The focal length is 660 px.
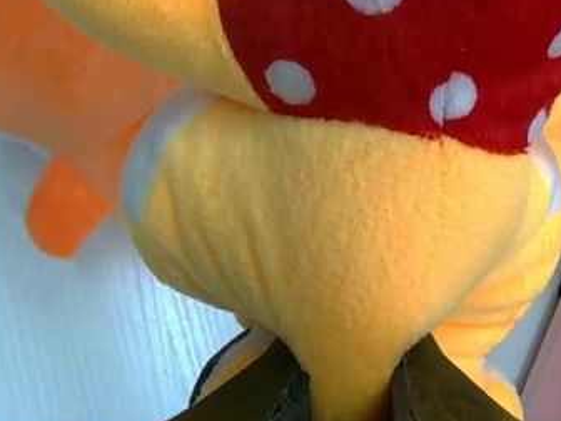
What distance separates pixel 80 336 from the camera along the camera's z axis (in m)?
0.362

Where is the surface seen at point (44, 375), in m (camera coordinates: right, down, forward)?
(-0.120, 0.085, 0.358)

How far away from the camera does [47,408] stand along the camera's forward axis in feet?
1.178

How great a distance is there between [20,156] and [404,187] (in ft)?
0.960

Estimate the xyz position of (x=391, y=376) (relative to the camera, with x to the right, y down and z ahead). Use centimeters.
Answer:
(1.7, 2.5, 9.8)

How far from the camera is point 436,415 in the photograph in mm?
78

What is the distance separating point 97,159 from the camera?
297mm

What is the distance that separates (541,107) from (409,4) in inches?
1.16

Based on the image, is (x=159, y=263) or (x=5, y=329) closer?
(x=159, y=263)

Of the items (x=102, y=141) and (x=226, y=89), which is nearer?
(x=226, y=89)

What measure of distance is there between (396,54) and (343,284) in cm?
3.5

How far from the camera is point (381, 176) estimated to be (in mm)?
98

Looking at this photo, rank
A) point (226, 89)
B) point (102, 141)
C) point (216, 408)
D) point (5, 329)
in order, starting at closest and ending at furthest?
point (216, 408) → point (226, 89) → point (102, 141) → point (5, 329)

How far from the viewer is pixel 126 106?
28.3cm

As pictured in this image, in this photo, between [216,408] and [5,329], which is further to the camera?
[5,329]

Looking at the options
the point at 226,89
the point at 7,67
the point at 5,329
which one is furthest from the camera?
the point at 5,329

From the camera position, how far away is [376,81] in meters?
0.094

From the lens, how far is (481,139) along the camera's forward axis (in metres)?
0.098

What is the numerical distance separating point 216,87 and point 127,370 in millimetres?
291

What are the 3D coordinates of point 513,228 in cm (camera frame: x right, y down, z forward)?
(3.9, 0.3, 10.7)

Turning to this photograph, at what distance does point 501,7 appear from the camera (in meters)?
0.082

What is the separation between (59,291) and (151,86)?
5.26 inches
